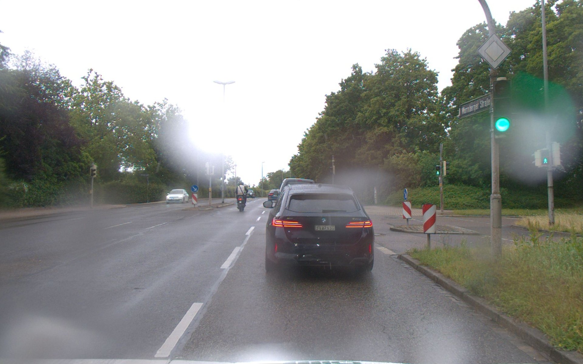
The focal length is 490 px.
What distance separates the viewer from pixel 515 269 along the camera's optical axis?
643cm

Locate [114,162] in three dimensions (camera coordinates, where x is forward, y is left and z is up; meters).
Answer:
(66.57, 23.94, 2.51)

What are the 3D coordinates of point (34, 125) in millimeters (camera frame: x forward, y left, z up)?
(29701, 15446, 3256)

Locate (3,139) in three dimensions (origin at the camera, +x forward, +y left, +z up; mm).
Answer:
(25069, 14618, 2066)

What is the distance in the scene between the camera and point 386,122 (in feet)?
153

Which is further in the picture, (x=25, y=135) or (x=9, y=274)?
(x=25, y=135)

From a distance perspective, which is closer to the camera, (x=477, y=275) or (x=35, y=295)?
(x=477, y=275)

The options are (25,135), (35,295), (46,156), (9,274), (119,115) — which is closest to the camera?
(35,295)

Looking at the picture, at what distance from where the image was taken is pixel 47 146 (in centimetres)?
3099

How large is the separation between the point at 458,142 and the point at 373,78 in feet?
45.3

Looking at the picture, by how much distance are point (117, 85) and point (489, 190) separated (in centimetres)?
4433

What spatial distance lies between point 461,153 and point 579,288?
115 feet

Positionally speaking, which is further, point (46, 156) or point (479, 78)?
point (479, 78)

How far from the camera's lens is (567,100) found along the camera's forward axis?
31049mm

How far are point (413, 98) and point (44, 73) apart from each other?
31803 millimetres

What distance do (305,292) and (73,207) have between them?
29931 millimetres

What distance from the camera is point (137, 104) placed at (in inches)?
2281

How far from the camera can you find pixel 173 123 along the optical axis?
67.4 m

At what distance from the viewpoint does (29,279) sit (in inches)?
306

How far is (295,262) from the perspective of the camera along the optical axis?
7481mm

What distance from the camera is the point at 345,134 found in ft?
178

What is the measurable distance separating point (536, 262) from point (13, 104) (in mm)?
27700

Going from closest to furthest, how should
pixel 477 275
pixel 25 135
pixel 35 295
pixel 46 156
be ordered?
pixel 477 275 < pixel 35 295 < pixel 25 135 < pixel 46 156
